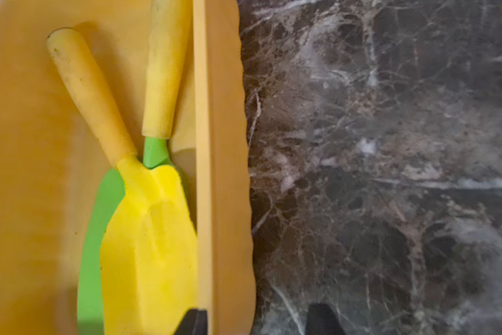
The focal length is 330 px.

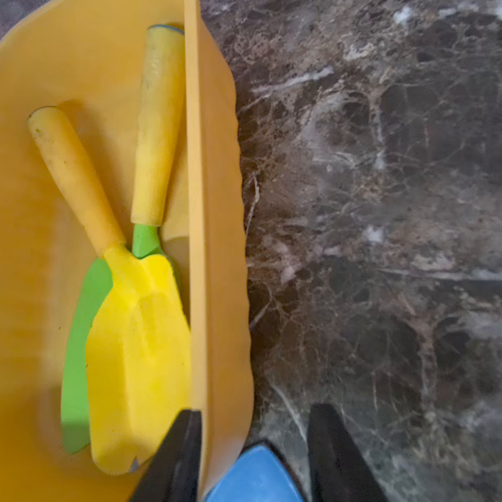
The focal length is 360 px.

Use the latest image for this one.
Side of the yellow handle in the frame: left.
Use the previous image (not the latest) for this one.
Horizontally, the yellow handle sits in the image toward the left.
